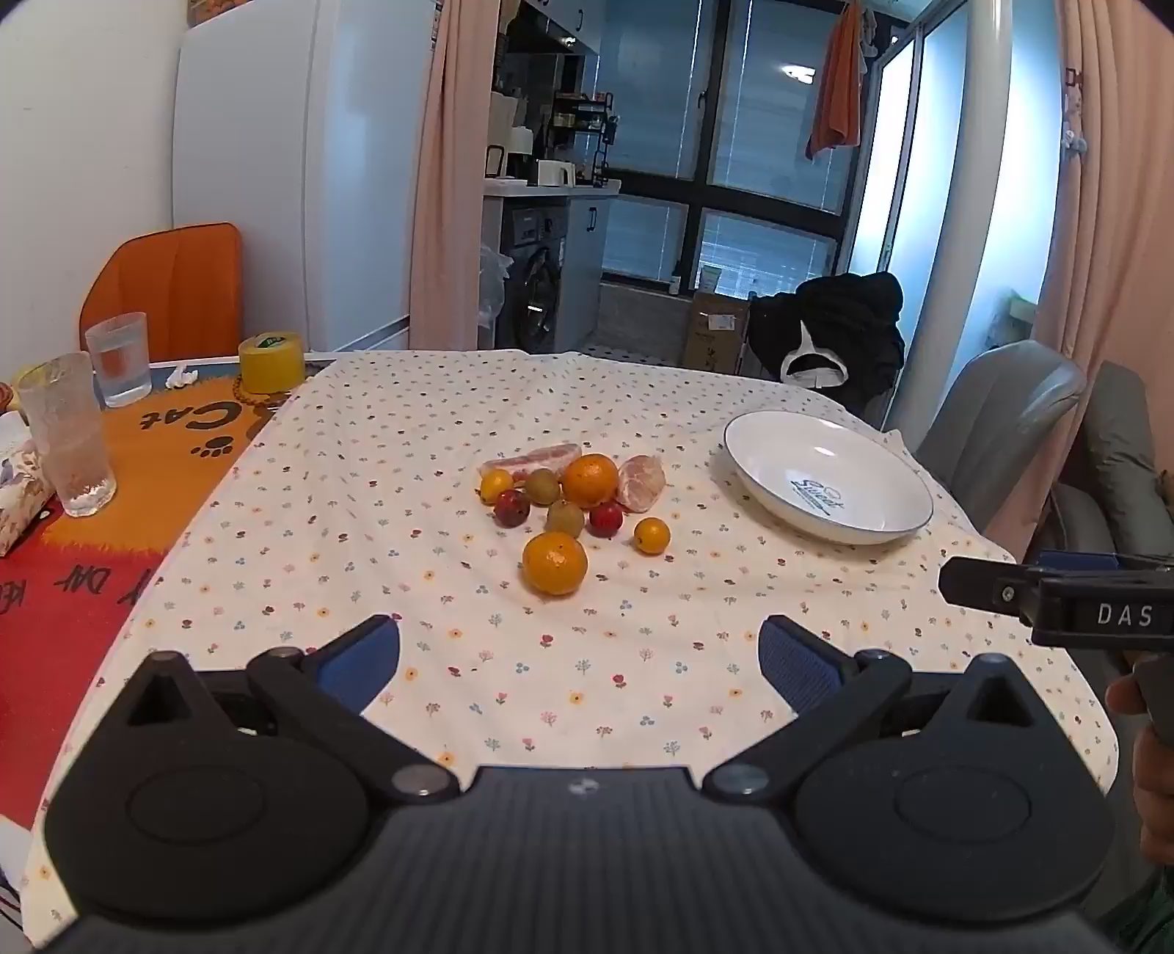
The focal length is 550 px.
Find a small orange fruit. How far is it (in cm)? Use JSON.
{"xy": [552, 558], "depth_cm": 33.0}
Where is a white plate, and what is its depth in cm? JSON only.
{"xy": [837, 485], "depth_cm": 49.8}
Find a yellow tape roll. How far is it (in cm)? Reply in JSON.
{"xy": [271, 359], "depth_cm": 53.0}
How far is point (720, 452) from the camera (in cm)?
53.3
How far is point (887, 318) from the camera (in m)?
1.27
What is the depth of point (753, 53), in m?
2.10
